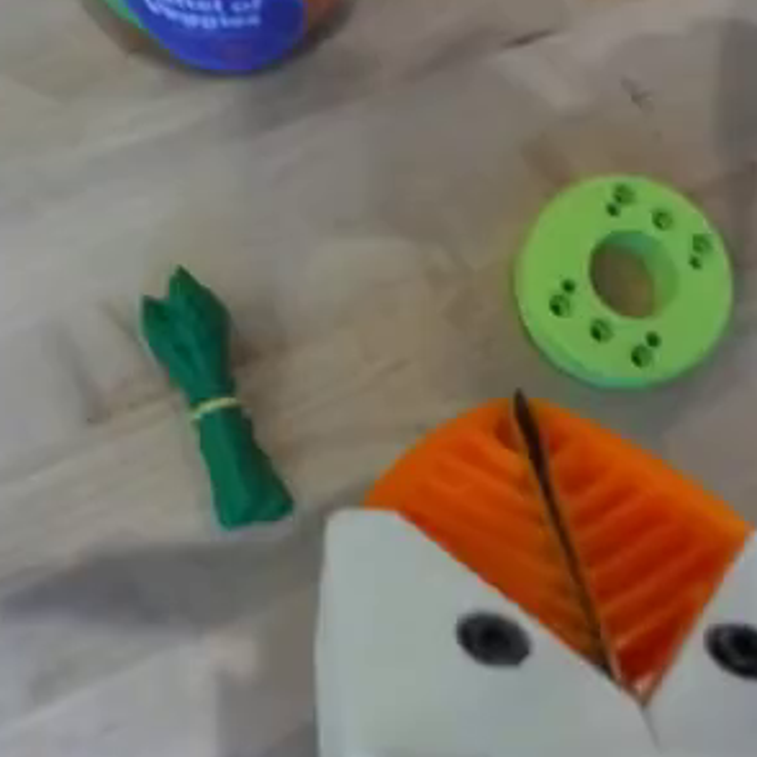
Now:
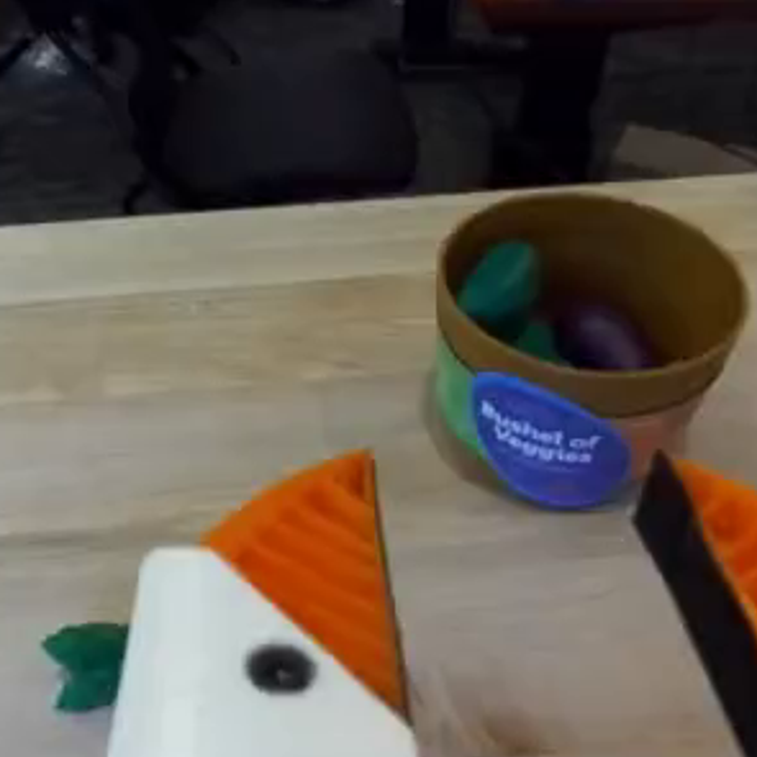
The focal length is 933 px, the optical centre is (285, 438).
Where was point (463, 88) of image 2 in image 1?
out of view
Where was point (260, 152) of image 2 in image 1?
out of view
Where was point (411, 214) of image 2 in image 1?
out of view
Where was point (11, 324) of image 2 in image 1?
out of view
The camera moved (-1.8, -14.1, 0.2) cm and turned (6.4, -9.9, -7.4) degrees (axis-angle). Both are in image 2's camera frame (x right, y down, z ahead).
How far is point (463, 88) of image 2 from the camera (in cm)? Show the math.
In image 1: out of view, so can't triangulate
Depth ≈ 208.3 cm
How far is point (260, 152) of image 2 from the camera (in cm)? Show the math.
In image 1: out of view, so can't triangulate
Depth ≈ 108.0 cm
